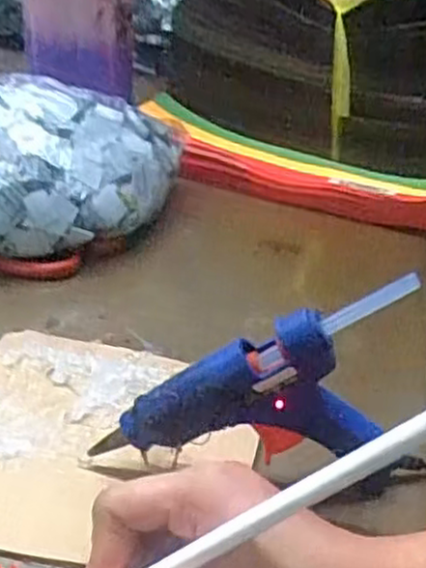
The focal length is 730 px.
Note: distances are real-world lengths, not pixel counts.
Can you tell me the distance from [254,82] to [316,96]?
0.062 m

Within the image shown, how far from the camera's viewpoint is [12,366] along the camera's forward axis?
0.418 metres

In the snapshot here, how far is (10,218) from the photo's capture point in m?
0.498

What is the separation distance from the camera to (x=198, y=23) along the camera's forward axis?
2.425ft

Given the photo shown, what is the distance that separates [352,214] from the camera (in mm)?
653

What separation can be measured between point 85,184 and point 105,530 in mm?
314

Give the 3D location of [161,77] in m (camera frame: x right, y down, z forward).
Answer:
(-0.055, -0.237, 0.958)

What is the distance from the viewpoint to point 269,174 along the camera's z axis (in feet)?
2.216

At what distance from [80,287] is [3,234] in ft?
0.217

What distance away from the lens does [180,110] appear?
75.2cm

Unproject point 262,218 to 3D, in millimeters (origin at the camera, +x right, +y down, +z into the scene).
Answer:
(45, -54, 670)

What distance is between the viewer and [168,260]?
2.073 feet

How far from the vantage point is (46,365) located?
42.1 cm

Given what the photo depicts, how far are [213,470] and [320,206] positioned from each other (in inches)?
16.94

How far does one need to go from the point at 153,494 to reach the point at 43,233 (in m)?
0.286

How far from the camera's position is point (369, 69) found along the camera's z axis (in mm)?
755

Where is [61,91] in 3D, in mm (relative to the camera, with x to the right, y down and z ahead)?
(-101, -127, 564)
